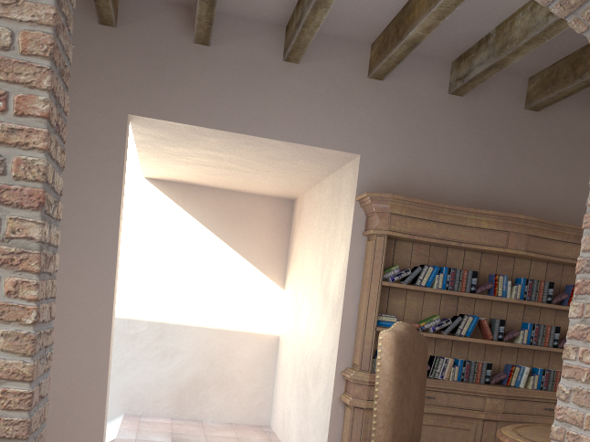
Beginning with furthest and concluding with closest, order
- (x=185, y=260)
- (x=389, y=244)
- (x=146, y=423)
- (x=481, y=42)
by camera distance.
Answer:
(x=185, y=260) → (x=146, y=423) → (x=389, y=244) → (x=481, y=42)

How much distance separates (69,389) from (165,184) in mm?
3379

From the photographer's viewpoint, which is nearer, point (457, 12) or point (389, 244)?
point (457, 12)

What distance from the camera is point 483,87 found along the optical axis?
5.67m

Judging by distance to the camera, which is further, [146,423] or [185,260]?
[185,260]

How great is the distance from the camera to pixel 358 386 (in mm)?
5113

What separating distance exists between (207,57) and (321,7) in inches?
45.6

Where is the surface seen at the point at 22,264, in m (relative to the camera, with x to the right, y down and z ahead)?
(-0.73, 0.13, 2.35)

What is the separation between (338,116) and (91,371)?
7.24ft

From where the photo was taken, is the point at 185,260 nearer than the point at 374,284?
No

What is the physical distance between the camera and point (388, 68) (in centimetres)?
528

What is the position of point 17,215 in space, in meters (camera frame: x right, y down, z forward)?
(-0.73, 0.00, 2.37)

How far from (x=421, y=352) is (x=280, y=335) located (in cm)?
390

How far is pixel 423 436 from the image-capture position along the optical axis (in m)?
5.18

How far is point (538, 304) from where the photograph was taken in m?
5.36

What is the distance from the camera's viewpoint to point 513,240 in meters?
5.28

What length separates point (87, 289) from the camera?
17.1 ft

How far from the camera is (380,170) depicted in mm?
5534

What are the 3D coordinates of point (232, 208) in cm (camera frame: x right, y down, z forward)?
(-59, -10, 831)

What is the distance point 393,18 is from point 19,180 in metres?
3.15

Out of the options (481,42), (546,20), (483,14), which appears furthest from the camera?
(481,42)

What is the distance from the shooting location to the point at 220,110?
5.41m

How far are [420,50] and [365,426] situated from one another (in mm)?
2363
